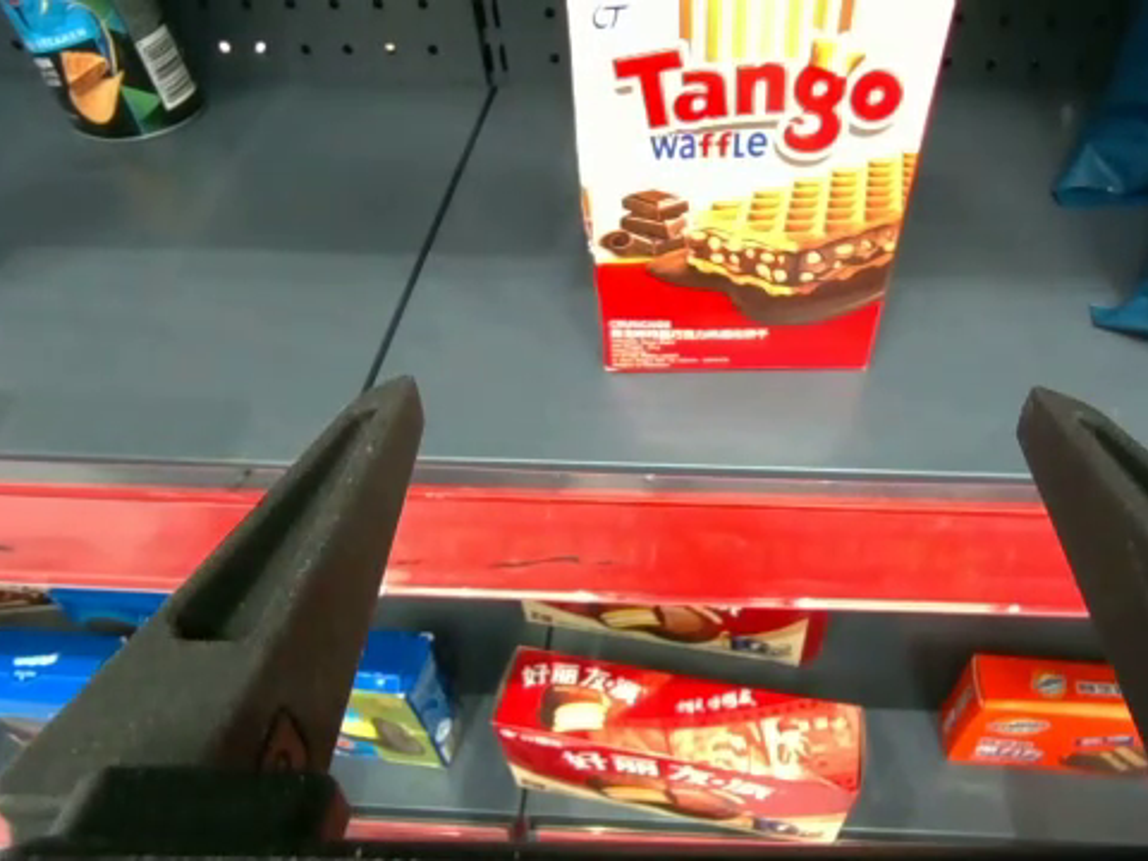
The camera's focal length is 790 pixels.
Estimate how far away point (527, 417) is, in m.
0.271
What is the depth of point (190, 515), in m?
0.260
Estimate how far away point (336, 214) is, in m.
0.355
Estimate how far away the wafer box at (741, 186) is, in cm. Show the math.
Actual size ~ 9.7 cm
Edges: (582, 186), (910, 186)
Size in pixels = 910 - 582 = 328 px
Depth = focal length * actual size / size in pixels = 790 * 9.7 / 328 = 23.4 cm
